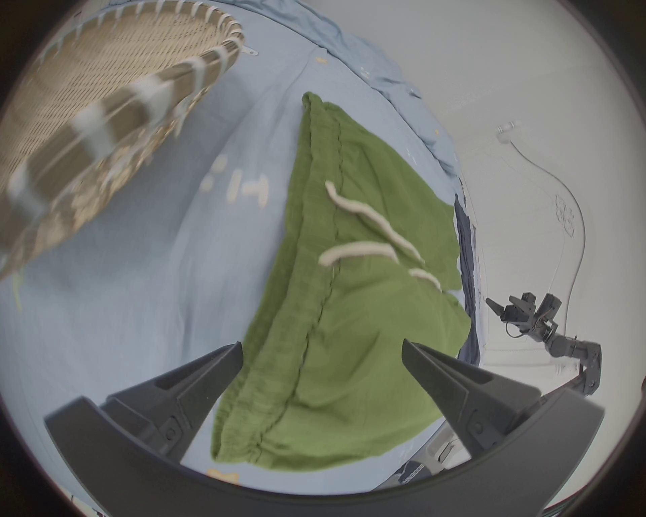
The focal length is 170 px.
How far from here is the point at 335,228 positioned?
0.448ft

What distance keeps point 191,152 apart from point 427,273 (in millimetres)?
295

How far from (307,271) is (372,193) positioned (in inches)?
4.37

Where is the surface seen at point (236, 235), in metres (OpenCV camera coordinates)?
(-0.059, -0.016, 0.111)

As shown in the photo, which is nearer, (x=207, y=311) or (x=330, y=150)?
(x=207, y=311)

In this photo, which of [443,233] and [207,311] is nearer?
[207,311]

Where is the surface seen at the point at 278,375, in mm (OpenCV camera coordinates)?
(-26, 67, 88)

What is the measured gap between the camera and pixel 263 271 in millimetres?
119

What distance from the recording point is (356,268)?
12.7 cm

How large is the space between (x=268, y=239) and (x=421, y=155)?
54.8cm

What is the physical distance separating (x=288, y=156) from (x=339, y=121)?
6.9 cm

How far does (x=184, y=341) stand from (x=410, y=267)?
232 millimetres

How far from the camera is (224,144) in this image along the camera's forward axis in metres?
0.110

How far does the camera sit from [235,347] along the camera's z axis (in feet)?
0.266

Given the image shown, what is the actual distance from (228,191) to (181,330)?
0.096 metres

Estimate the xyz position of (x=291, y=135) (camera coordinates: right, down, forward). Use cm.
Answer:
(-3.2, -12.6, 15.5)

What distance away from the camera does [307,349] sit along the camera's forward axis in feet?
0.348

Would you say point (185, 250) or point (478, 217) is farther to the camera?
point (478, 217)

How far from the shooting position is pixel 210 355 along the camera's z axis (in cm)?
6.6

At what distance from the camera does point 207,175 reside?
10.1 centimetres

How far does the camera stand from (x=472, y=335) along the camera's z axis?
452 mm

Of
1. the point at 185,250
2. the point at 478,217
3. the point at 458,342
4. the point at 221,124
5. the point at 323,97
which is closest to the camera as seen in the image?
the point at 185,250

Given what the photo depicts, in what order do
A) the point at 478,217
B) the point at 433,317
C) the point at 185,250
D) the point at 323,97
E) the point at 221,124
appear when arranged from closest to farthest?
1. the point at 185,250
2. the point at 221,124
3. the point at 433,317
4. the point at 323,97
5. the point at 478,217
